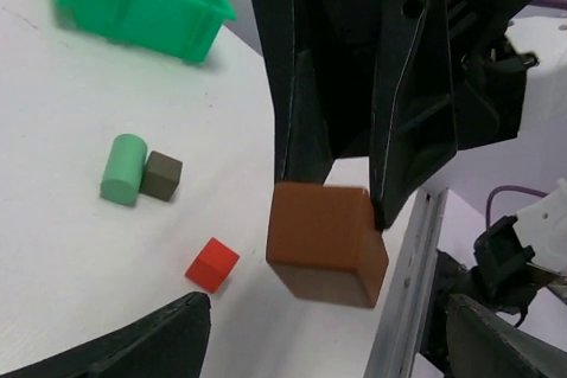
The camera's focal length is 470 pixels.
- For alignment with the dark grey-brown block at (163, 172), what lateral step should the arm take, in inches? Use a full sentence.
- Measured sideways from the fingers, the position of the dark grey-brown block at (163, 172) is 6.1in to the left.
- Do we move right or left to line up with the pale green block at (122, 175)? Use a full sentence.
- Horizontally, the pale green block at (122, 175) is offset from the gripper to the left.
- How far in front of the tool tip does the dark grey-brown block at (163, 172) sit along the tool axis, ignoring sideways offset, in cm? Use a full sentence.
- The axial distance from the jaws to the dark grey-brown block at (163, 172) is 23.2cm.
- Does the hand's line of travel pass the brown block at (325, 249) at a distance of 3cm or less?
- yep
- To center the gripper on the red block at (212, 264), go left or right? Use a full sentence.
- The lateral correction needed for the red block at (212, 264) is to the left.
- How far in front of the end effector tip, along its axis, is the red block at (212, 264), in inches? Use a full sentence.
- Counting only the direction the gripper points, the red block at (212, 264) is ahead of the jaw tips by 6.0in.
